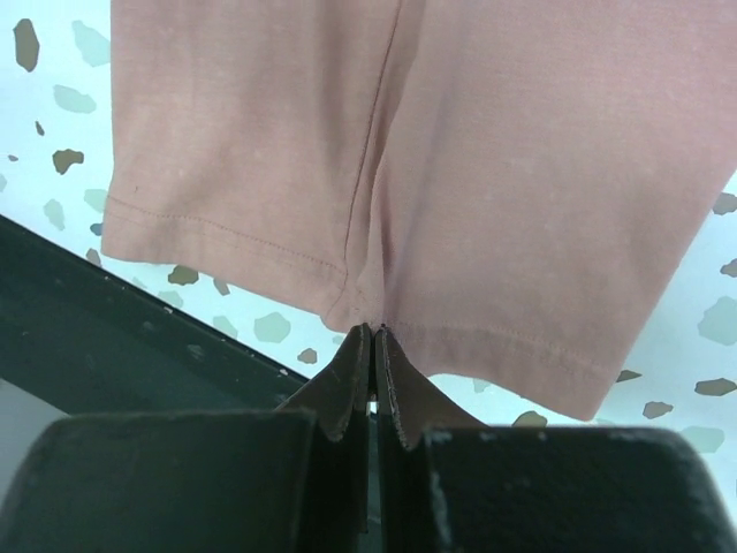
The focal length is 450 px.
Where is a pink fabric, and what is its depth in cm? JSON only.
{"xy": [487, 177], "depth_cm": 16.1}
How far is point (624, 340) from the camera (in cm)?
17.1
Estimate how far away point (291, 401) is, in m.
0.087
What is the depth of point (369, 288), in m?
0.181
